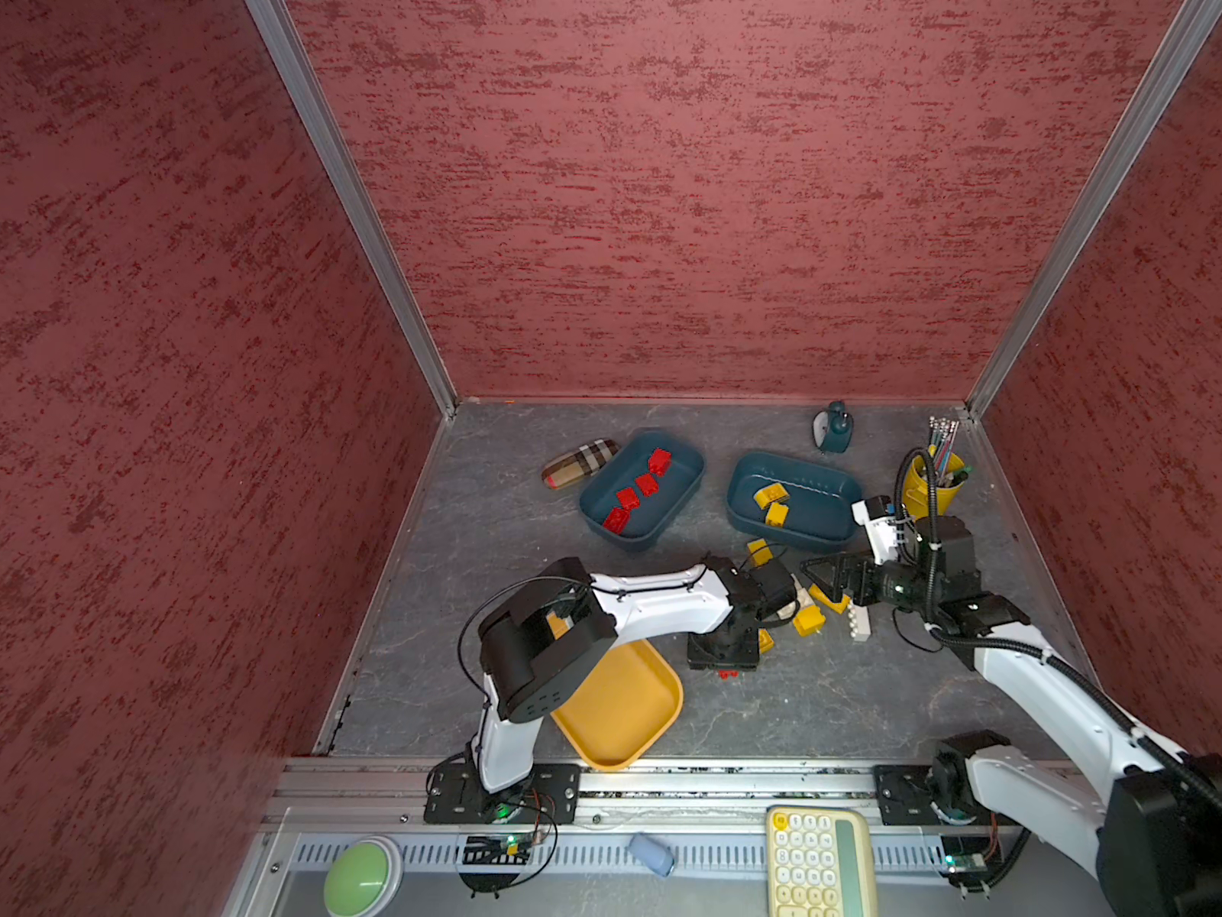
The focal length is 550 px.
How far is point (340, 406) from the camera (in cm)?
88.8
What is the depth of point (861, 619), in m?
0.899
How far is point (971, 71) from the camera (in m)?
0.784
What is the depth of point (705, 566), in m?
0.639
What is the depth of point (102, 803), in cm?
53.1
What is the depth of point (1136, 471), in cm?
84.2
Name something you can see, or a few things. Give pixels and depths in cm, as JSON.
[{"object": "yellow lego", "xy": [775, 493], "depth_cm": 107.5}, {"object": "red lego long", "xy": [617, 517], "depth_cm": 101.9}, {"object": "red lego", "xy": [660, 461], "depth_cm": 110.7}, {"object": "yellow lego", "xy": [809, 619], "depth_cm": 90.0}, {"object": "plaid fabric pouch", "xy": [578, 463], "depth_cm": 109.6}, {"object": "green push button", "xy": [366, 868], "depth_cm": 68.5}]
